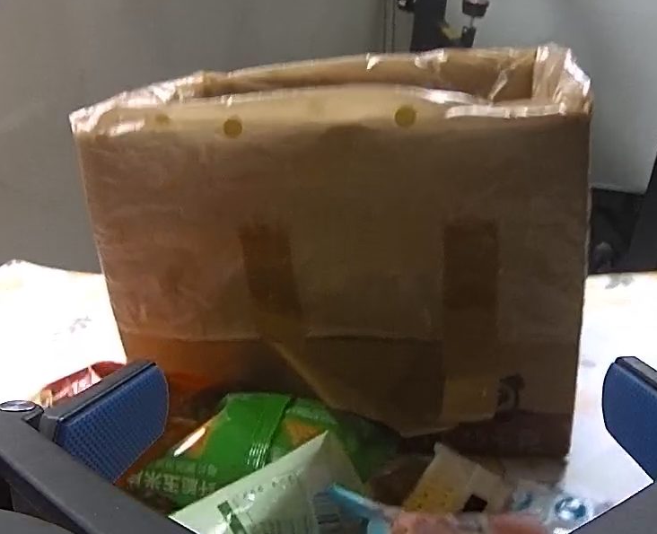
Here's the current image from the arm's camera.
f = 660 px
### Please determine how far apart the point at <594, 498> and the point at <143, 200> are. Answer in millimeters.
311

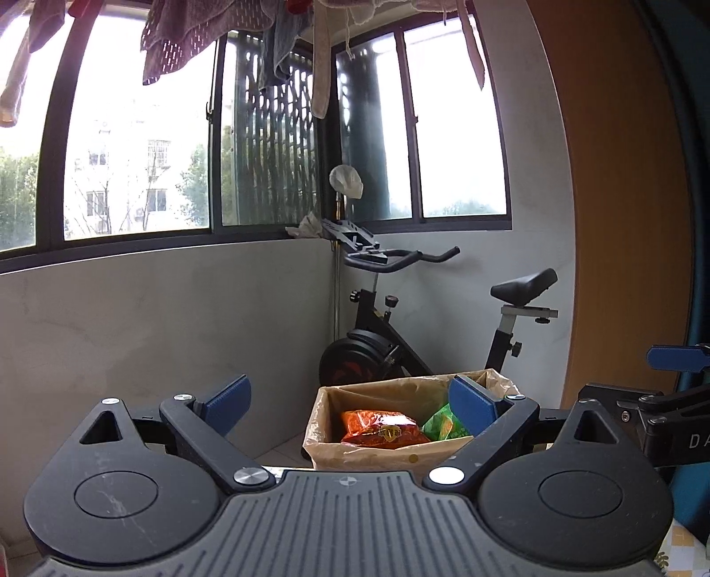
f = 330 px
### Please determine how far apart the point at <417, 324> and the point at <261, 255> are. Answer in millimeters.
774

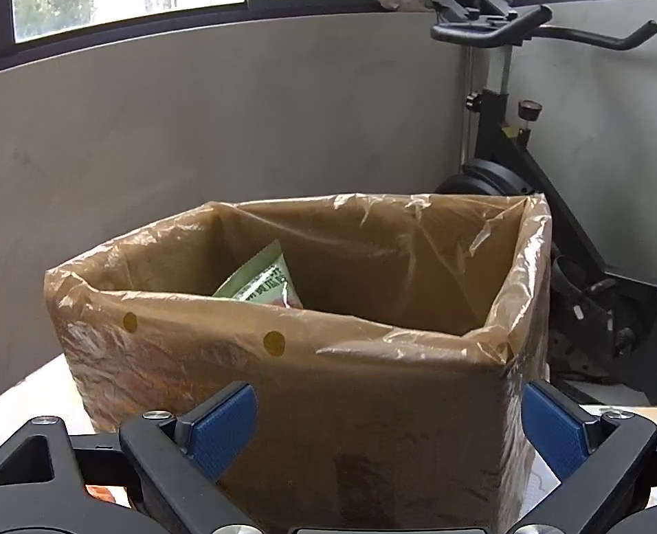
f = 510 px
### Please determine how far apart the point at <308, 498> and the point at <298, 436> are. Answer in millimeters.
44

